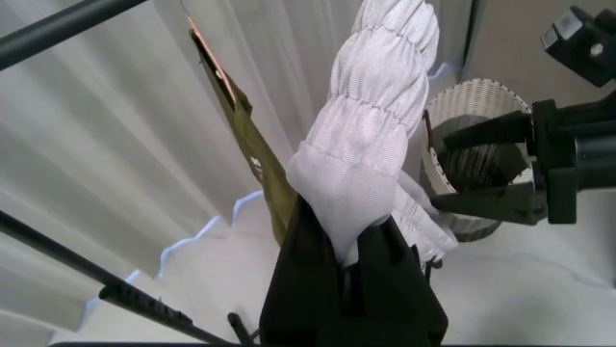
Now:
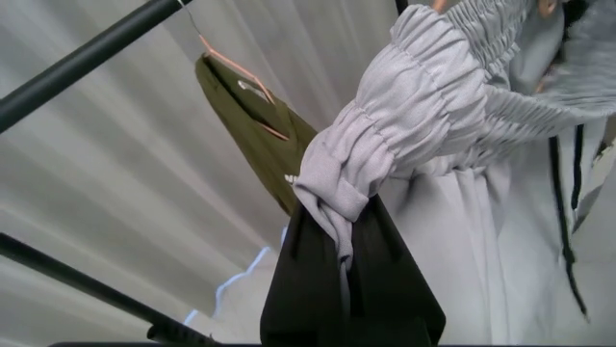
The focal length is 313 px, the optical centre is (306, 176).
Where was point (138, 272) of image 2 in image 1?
[81, 228]
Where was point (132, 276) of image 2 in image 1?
[75, 232]
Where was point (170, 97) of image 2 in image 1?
[136, 54]
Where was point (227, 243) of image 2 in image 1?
[179, 208]
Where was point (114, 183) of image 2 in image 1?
[64, 135]
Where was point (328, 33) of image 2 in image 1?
[307, 15]
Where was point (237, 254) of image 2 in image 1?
[187, 220]
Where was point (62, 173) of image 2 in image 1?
[3, 117]
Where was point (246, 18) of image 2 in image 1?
out of view
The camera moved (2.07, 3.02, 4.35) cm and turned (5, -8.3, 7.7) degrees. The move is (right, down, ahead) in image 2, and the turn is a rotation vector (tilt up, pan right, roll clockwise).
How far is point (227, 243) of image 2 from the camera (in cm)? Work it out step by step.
Same point in image 1: (179, 208)
Lens distortion: small
With the camera's turn undone = (179, 208) rotated by (-5, 8.3, -7.7) degrees = (235, 247)
Parallax in x = 235 − 227 = 8 px, too small to triangulate
Depth by eye ≈ 142.1 cm
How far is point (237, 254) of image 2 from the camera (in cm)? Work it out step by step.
Same point in image 1: (187, 220)
Lens distortion: small
With the camera's turn undone = (187, 220) rotated by (-5, 8.3, -7.7) degrees = (243, 258)
Parallax in x = 243 − 237 = 6 px, too small to triangulate
Depth by eye ≈ 148.1 cm
